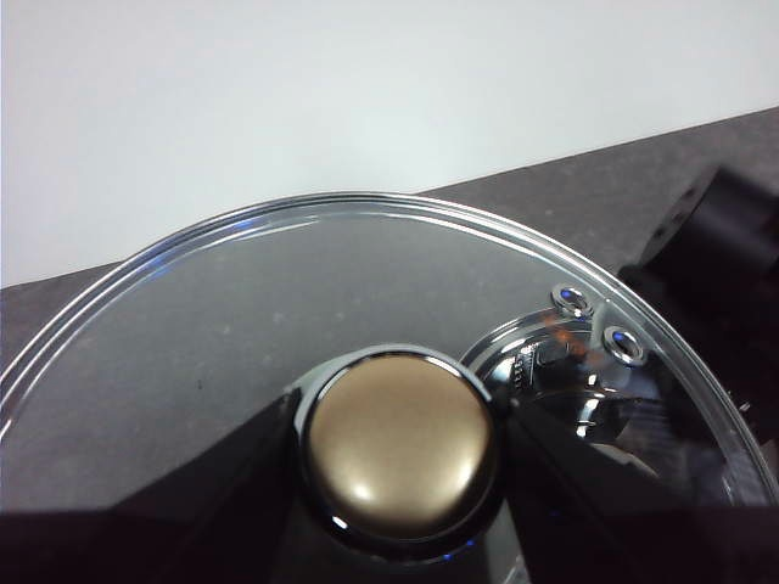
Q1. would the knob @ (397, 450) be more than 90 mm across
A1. no

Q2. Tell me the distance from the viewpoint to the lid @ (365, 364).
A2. approx. 11 cm

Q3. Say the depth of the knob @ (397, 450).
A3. approx. 10 cm

